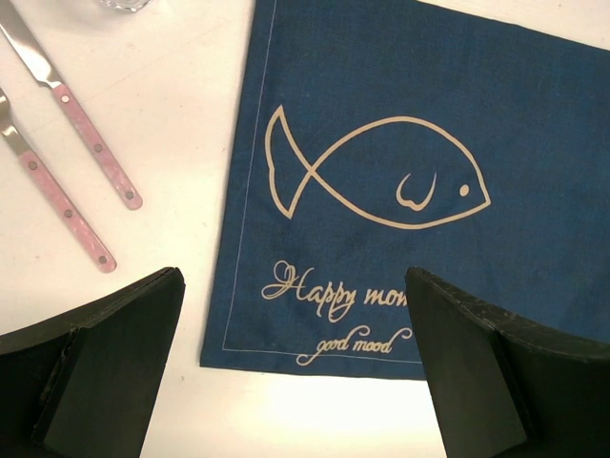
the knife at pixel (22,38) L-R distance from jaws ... 0.224 metres to the left
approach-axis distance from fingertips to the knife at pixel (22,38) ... 0.231 metres
